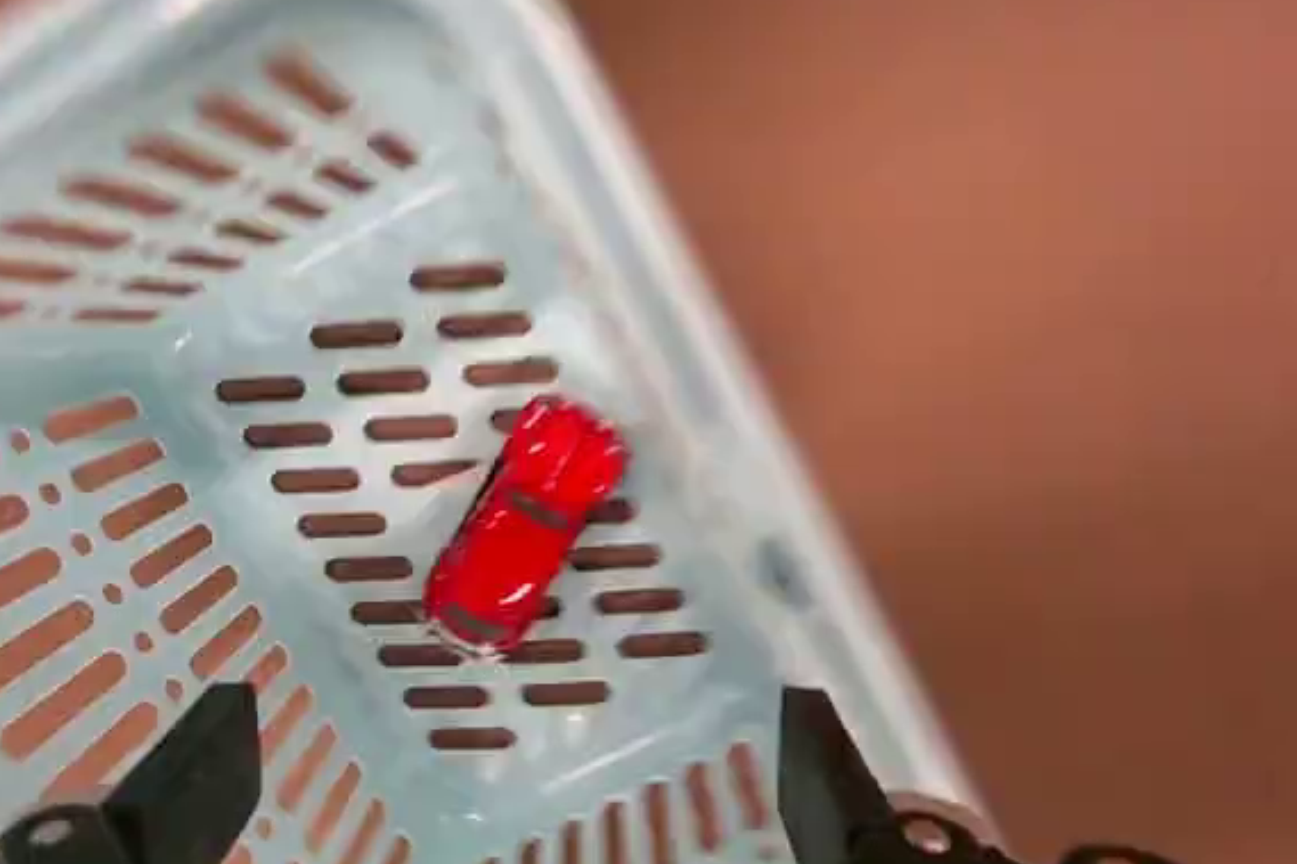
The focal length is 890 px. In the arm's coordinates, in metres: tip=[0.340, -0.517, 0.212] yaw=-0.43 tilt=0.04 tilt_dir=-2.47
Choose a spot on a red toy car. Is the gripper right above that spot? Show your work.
Red toy car: at (564, 457)
Going straight down, the gripper lands at: (565, 476)
Error right in the image ~ 0.000 m
Error up in the image ~ 0.007 m
Image right, in the arm's axes = (cos(yaw), sin(yaw)) = (cos(-0.43), sin(-0.43)) = (0.909, -0.417)
Image up, in the arm's axes = (-sin(yaw), cos(yaw)) = (0.417, 0.909)
Move = error right * image right + error up * image up = 0.000 * (0.909, -0.417) + 0.007 * (0.417, 0.909) = (0.003, 0.006) m
Goal = tip + move = (0.340, -0.517) + (0.003, 0.006) = (0.343, -0.511) m
Distance to move = sqrt(0.003**2 + 0.006**2) = 0.007 m
Lined up (within 0.02 m)? 0.007 < 0.02, so yes
